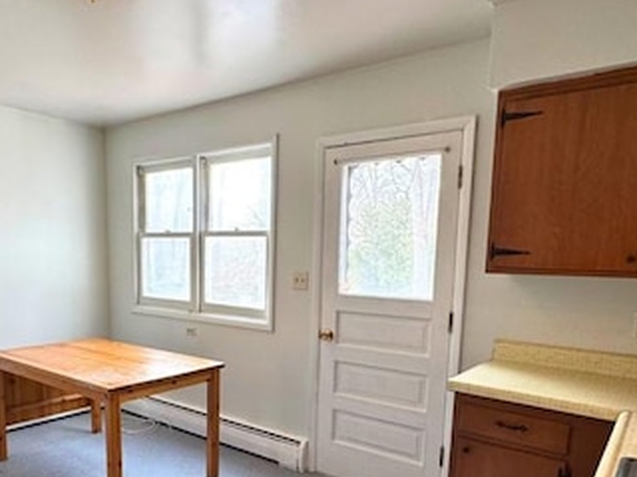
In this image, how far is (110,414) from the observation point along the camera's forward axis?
7.93 feet

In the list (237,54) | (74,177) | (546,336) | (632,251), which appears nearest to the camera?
(632,251)

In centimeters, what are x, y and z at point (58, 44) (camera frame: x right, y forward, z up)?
(-134, 276, 95)

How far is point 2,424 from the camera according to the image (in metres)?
3.11

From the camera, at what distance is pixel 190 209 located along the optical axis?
4030 mm

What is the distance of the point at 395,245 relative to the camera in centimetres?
299

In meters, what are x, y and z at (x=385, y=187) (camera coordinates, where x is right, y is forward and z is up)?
(0.36, 3.04, 0.25)

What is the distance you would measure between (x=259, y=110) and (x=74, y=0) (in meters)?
1.42

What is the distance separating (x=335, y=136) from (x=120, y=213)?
2.21 metres

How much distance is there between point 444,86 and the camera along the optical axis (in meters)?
2.85

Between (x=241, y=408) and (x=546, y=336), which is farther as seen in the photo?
(x=241, y=408)

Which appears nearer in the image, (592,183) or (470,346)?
(592,183)

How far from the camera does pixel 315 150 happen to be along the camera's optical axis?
130 inches

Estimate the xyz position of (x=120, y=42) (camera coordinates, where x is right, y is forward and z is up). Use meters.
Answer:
(-1.01, 2.75, 0.95)

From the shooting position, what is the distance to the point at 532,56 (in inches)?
91.7

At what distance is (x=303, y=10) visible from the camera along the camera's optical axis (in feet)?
8.03

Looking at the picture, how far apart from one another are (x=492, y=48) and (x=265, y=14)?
99cm

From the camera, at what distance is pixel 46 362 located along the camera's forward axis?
2934mm

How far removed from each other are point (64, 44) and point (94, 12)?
446 mm

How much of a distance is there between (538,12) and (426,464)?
86.1 inches

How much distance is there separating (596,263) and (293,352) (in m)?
1.85

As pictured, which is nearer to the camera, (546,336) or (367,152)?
(546,336)

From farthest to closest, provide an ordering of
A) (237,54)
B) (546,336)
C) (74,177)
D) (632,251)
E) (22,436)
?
1. (74,177)
2. (22,436)
3. (237,54)
4. (546,336)
5. (632,251)
